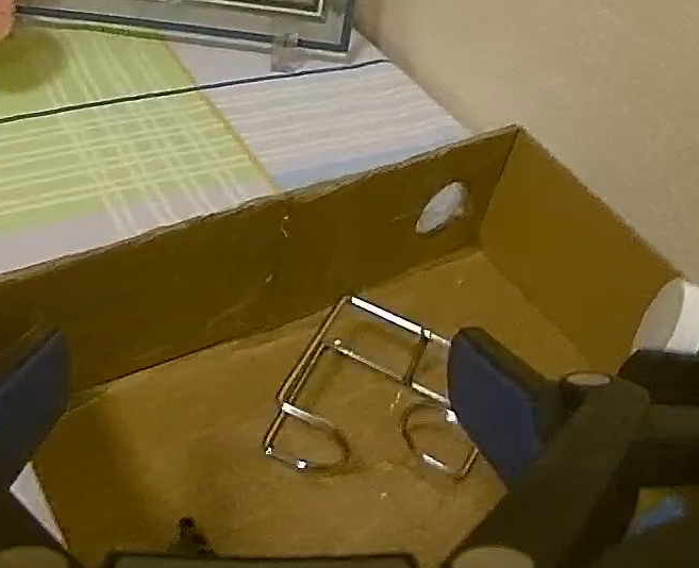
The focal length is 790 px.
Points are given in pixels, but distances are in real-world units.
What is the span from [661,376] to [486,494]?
0.087 meters

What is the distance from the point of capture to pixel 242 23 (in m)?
0.406

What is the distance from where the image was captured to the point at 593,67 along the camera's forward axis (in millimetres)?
342

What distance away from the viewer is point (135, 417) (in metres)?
0.251

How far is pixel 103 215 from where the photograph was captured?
0.314 m

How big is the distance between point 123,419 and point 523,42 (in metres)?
0.257

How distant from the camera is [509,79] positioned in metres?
0.386

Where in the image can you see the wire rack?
[369,393]

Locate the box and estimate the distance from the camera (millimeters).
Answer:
(242,265), 255 millimeters

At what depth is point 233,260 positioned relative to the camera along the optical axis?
0.250 m

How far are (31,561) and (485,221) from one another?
286mm

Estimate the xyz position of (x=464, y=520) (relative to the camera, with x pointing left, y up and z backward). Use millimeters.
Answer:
(-39, -79, -254)

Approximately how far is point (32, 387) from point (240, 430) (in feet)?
0.477

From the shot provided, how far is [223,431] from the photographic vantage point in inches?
10.10

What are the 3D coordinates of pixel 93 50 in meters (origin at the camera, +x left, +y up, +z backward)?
(0.133, 0.120, -0.386)

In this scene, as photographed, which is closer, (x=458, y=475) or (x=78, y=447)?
(x=78, y=447)

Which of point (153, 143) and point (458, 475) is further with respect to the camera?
point (153, 143)

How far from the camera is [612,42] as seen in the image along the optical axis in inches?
12.95

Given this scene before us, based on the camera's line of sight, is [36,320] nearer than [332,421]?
Yes
